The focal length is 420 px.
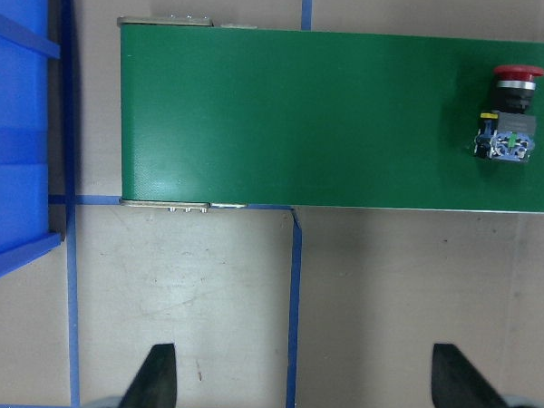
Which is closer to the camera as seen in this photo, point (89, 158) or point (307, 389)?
point (89, 158)

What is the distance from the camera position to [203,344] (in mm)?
466

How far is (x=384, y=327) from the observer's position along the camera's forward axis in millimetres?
466

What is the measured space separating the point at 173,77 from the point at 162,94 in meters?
0.017

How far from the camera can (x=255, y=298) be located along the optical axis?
18.09 inches

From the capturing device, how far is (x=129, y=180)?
0.372 meters

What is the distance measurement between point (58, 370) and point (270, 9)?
45.0 cm

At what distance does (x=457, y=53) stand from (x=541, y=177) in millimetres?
134

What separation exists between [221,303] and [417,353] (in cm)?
22.6

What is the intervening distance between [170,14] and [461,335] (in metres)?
0.464

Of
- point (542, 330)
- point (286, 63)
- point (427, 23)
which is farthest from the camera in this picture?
point (542, 330)

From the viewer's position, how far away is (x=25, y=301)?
1.500 feet

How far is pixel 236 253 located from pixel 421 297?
20.9 centimetres

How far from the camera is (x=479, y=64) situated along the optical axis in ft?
1.172

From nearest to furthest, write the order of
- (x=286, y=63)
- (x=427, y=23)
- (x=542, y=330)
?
(x=286, y=63), (x=427, y=23), (x=542, y=330)

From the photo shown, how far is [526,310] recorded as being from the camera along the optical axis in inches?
18.31

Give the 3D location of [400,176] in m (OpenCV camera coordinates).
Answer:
(0.114, -0.025, 0.370)

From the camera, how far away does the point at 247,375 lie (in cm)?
47.2

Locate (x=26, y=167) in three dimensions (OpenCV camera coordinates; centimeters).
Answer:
(-22.3, -3.3, 38.2)

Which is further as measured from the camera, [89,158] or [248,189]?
[89,158]

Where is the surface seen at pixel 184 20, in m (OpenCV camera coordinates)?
(-0.074, -0.155, 0.352)

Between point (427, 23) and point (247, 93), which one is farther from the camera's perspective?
point (427, 23)

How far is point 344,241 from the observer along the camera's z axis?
0.451 m
